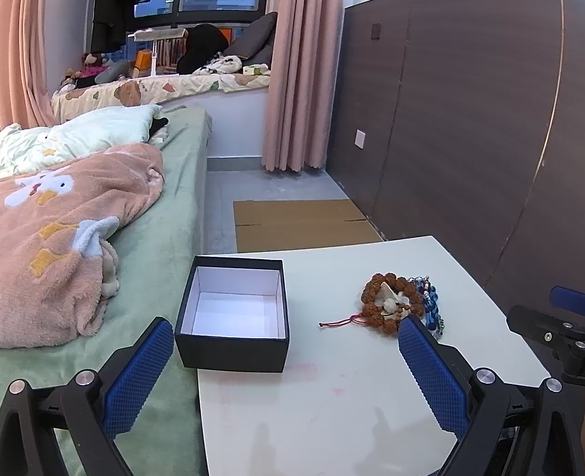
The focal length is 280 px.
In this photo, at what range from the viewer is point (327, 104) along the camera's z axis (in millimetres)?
1647

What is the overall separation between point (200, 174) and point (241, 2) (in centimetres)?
225.7

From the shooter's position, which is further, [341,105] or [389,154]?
[341,105]

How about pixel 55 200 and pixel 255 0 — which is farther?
pixel 255 0

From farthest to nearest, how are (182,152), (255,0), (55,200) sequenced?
(255,0)
(182,152)
(55,200)

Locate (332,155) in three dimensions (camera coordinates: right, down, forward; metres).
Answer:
(0.276, -0.565, 1.863)

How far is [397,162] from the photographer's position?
1179mm

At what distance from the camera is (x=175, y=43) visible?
71.61 inches

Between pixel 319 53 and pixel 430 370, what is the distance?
1817mm

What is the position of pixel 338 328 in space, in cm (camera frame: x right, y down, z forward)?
(5.7, 11.1, 33.1)

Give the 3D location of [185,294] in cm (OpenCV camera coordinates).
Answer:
(-11.3, 6.1, 28.1)

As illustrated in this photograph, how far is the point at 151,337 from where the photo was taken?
88mm

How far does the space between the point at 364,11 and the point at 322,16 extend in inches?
10.47

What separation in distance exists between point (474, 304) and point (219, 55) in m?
2.23

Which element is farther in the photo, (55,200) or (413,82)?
(413,82)

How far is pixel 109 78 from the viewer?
1608 mm

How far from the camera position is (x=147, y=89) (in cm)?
141.1

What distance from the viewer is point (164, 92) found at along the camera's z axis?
145.8 centimetres

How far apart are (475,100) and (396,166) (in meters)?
0.52

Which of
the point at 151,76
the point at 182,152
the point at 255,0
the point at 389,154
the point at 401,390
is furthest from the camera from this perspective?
the point at 255,0

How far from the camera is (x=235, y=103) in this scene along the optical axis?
1630 mm

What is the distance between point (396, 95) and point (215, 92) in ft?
3.57

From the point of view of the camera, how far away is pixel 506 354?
290mm
